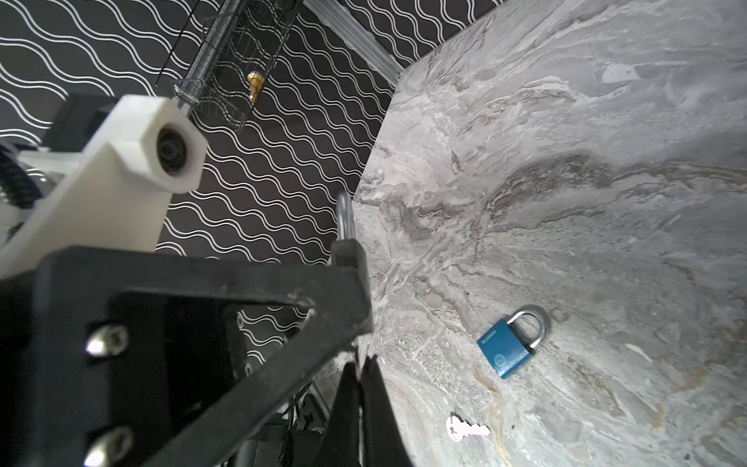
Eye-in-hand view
1. If I'm looking through this camera, how far away is the padlock (centimetres)? Round it. Reply in plain English.
Somewhere near 24 centimeters.
2. What size is the padlock along its longest edge (centimetres)? Round it. Reply in plain English.
I'd say 7 centimeters.
3. I want to know how far the small metal key seen at (x=460, y=429) is from the camera. Give it in centimetres. Round it. Reply in plain English.
Depth: 25 centimeters.
